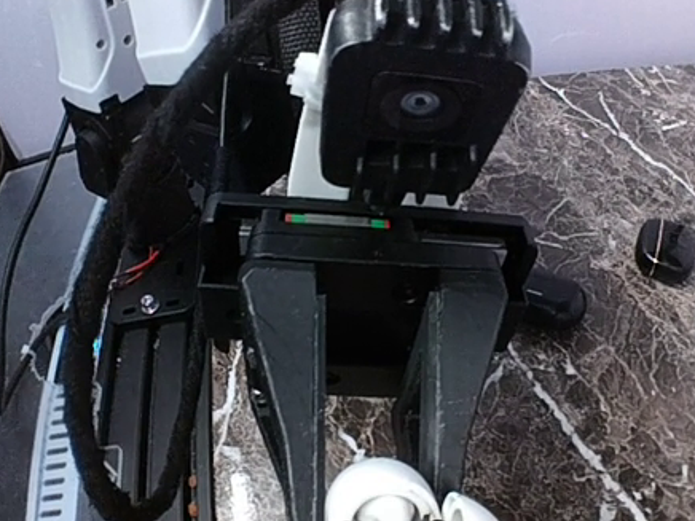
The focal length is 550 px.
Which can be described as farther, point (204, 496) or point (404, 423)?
point (204, 496)

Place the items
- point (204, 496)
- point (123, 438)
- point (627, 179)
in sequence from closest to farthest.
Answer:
point (204, 496) → point (123, 438) → point (627, 179)

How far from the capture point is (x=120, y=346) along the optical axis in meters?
0.366

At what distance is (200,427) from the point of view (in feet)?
1.025

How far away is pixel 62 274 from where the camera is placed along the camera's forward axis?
0.426 m

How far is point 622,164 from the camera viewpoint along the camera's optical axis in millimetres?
438

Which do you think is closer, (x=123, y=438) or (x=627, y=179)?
(x=123, y=438)

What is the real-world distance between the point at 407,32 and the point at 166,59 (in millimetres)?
184

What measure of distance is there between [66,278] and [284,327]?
0.365m

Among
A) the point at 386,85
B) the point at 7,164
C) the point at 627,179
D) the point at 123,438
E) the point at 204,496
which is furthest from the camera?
the point at 7,164

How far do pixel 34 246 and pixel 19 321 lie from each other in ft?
0.314

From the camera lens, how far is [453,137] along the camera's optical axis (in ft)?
0.342

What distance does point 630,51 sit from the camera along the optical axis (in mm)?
612

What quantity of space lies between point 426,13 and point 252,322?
0.083 m

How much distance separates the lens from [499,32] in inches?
3.17

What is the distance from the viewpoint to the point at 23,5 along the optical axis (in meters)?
0.470

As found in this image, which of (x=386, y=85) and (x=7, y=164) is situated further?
(x=7, y=164)

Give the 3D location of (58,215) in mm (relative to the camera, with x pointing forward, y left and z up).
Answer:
(490, 287, 44)

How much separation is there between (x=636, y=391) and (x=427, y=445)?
0.226 meters

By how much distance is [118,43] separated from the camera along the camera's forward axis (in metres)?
0.291

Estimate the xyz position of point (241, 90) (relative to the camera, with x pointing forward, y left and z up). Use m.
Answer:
(0.218, 0.045, 0.071)

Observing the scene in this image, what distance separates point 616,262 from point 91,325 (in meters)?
0.359

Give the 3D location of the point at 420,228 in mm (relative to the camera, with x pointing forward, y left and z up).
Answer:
(161, -21, 9)
